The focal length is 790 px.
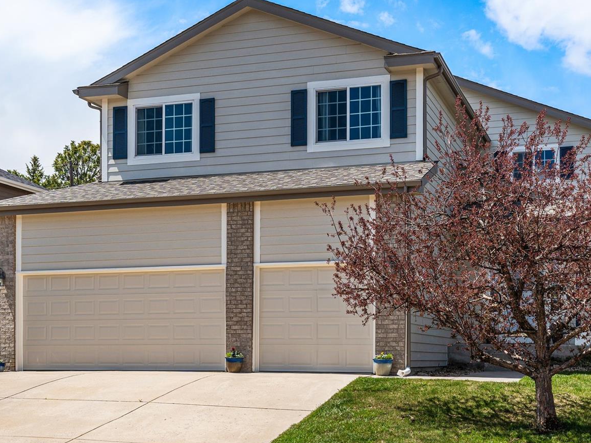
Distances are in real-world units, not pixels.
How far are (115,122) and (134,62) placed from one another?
4.93 feet

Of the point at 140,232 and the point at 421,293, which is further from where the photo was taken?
the point at 140,232

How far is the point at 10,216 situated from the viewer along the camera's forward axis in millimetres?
17648

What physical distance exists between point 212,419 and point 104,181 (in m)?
8.87

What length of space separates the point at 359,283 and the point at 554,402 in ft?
10.5

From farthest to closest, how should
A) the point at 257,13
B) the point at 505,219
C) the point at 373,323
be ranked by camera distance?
1. the point at 257,13
2. the point at 373,323
3. the point at 505,219

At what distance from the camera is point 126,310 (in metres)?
16.8

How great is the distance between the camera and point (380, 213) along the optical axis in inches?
423

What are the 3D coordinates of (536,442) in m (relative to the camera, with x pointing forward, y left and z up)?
(9.80, -3.00, -2.75)

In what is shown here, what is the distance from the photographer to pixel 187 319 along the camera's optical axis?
16281 millimetres

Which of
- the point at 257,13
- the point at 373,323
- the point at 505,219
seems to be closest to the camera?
the point at 505,219

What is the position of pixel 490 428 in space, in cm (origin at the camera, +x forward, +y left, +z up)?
(1040, -257, -274)

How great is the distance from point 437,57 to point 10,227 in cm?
1007

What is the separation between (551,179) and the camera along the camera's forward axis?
1008 centimetres

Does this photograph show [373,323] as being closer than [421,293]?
No

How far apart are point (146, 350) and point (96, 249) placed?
96.9 inches

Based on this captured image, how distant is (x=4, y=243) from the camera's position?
1767 cm

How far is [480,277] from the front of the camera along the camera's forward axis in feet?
33.6

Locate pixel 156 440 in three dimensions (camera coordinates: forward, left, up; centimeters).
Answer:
(1073, 189, -298)

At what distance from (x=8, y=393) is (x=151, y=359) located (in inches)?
127

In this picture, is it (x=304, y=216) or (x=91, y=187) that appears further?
(x=91, y=187)

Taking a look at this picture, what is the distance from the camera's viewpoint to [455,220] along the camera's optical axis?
10.1 metres

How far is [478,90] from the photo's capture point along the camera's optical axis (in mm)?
23315
